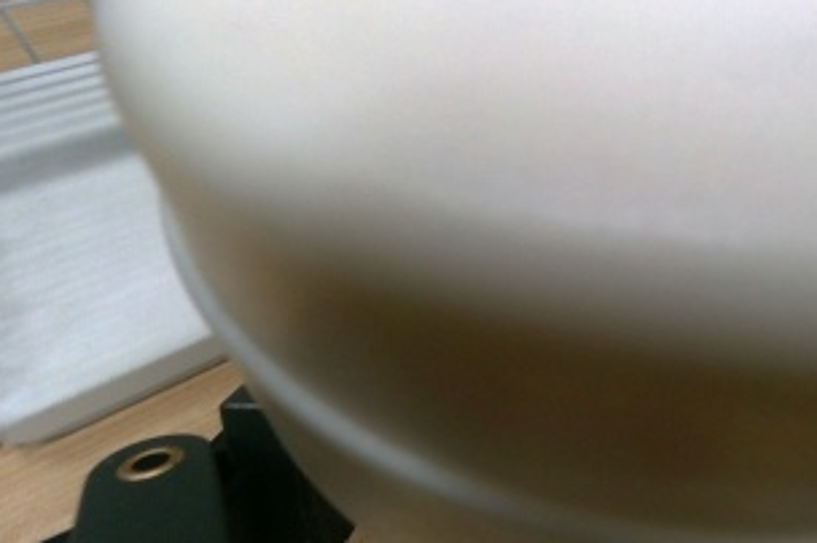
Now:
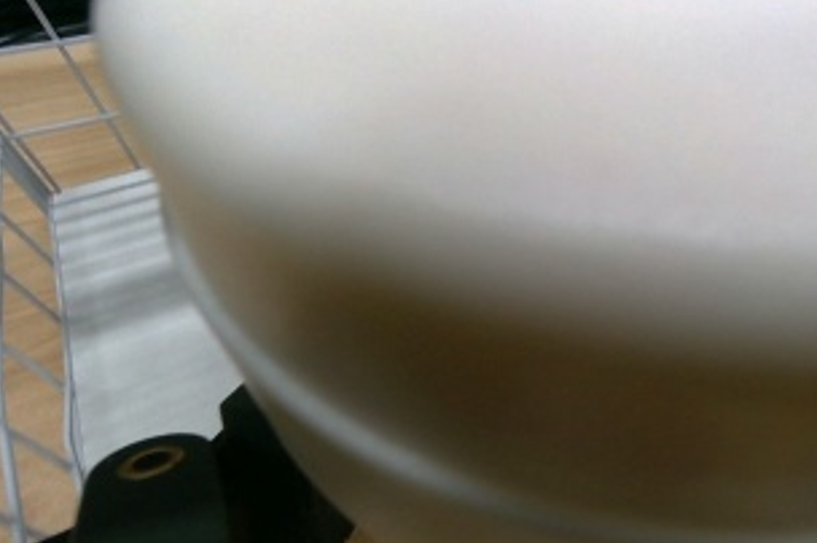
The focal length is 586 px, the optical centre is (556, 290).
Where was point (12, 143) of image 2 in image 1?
out of view
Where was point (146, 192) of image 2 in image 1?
[47, 82]
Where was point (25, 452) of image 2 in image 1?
out of view
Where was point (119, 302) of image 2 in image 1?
[18, 171]
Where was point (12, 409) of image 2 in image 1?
out of view
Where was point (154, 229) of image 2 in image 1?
[55, 112]
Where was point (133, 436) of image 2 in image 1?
[30, 276]
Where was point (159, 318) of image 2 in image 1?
[59, 183]
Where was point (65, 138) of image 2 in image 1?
out of view
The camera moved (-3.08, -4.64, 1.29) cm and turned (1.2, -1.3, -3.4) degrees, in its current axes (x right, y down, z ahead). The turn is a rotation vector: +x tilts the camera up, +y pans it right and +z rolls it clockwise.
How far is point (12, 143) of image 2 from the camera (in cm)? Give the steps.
In image 1: out of view, so can't triangulate
Depth by eye ≈ 18.4 cm
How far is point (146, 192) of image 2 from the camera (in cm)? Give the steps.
In image 1: (47, 82)
Lens distortion: small
With the camera's turn undone = (47, 82) rotated by (-1.2, 1.3, 3.4) degrees = (86, 71)
Shift in y = 71 - 192 = -121 px
Pixels from centre = 71 - 290 = -219 px
Depth = (focal length × move down - pixels from centre × move ahead) / shift = (586 × (-4.64) - (-219) × 1.29) / (-121) = (-2719.04 - (-282.51)) / (-121) = -2436.53 / (-121) = 20.1 cm
